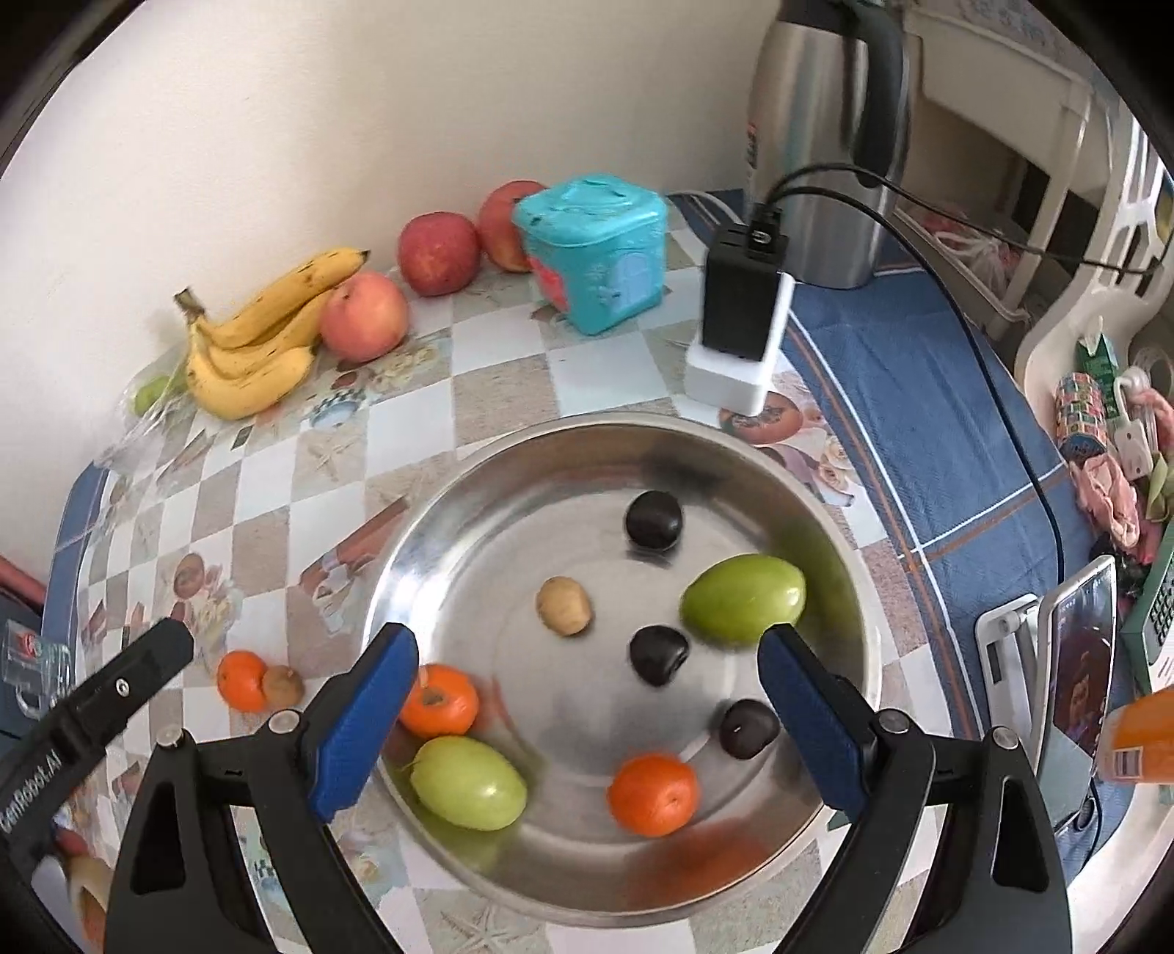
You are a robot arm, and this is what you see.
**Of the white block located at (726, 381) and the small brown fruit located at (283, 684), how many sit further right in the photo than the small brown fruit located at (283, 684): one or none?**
One.

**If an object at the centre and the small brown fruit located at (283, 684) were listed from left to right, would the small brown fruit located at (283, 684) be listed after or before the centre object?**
Before.

